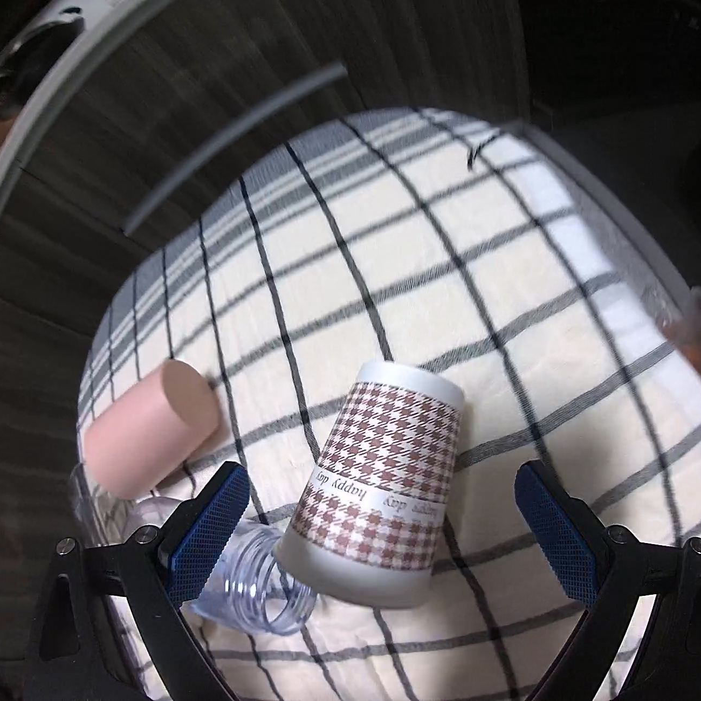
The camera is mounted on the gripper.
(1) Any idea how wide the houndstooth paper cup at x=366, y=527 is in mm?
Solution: 54 millimetres
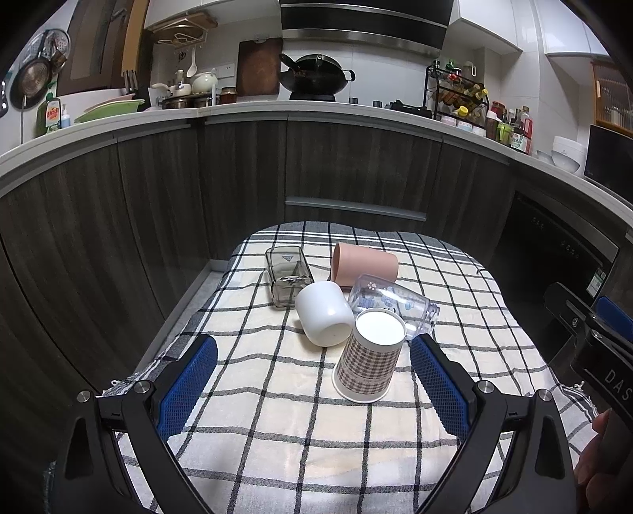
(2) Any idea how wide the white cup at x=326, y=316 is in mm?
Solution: 63 millimetres
